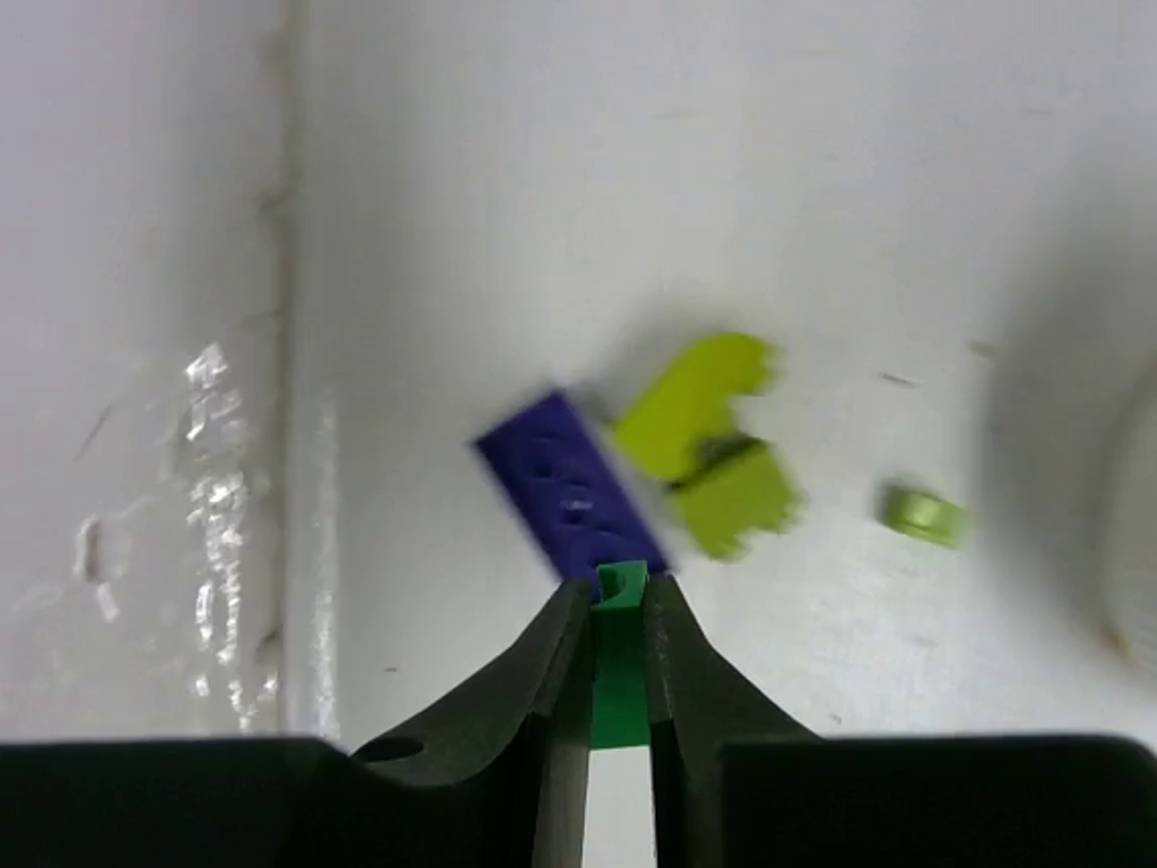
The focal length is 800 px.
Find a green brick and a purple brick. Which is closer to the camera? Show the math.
Green brick: at (619, 678), depth ~ 13.6 cm
Purple brick: at (563, 492), depth ~ 23.1 cm
Comparison: 13.6 < 23.1
Closer to the camera: green brick
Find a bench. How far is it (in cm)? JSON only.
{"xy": [607, 203], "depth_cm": 23.0}
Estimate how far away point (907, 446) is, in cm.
24.3
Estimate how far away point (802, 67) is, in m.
0.227
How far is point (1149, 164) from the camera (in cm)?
23.4
